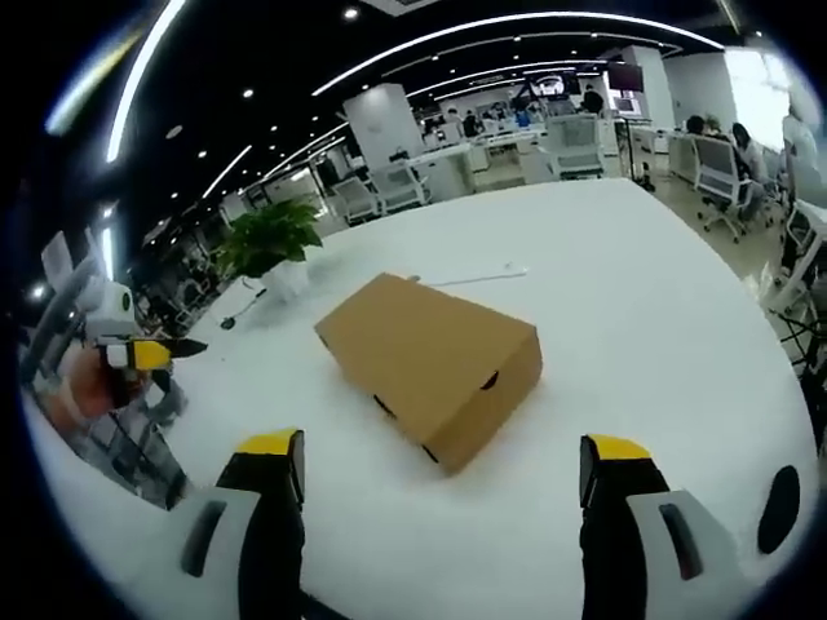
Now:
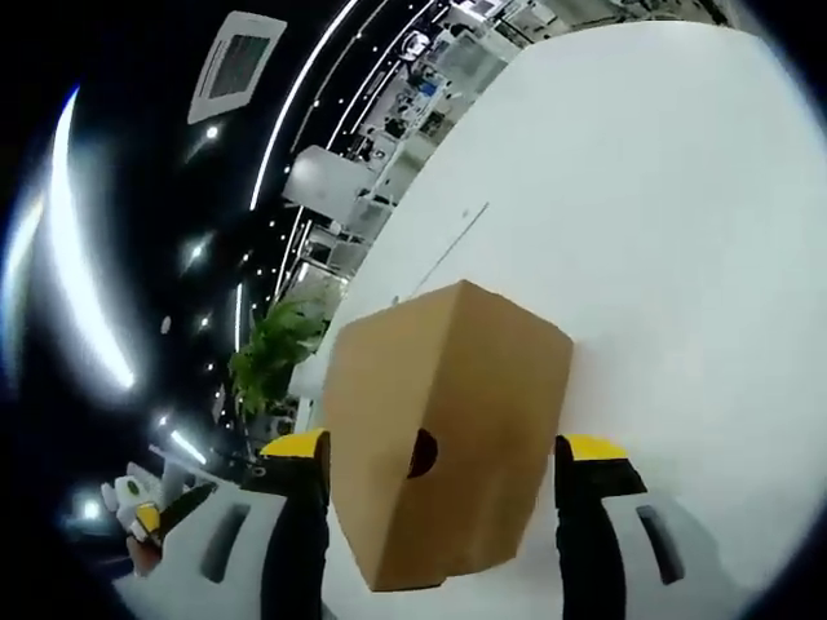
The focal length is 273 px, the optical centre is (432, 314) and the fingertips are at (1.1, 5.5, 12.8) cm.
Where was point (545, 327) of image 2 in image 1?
[538, 362]
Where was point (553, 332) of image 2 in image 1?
[539, 365]
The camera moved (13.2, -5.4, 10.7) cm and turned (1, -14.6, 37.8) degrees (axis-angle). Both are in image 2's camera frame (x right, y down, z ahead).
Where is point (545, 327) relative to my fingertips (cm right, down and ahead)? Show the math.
In image 1: (538, 362)
Lens distortion: too large to triangulate
Estimated depth: about 13.7 cm
Right of the camera: about 6.1 cm
Down from the camera: about 0.7 cm
From the fingertips = (right, down, depth) - fingertips = (6.1, 0.7, 13.7) - (1.1, 5.5, 12.8) = (5.0, -4.8, 0.9) cm
If I closed now, would that point be between the fingertips? no
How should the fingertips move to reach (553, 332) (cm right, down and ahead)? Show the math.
In image 1: (539, 365)
Lens distortion: too large to triangulate
Estimated depth: about 14.1 cm
Right of the camera: about 6.7 cm
Down from the camera: about 1.0 cm
From the fingertips = (right, down, depth) - fingertips = (6.7, 1.0, 14.1) - (1.1, 5.5, 12.8) = (5.6, -4.5, 1.3) cm
If I closed now, would that point be between the fingertips? no
